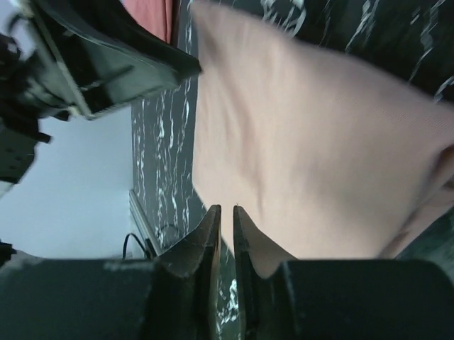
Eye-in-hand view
In the left-right direction, the pink cloth at pixel (152,14) is displaced from the claw by 11.8 centimeters to the left.
The remaining forward travel before the fingers are even with the pink cloth at pixel (152,14) is 38.6 centimeters.
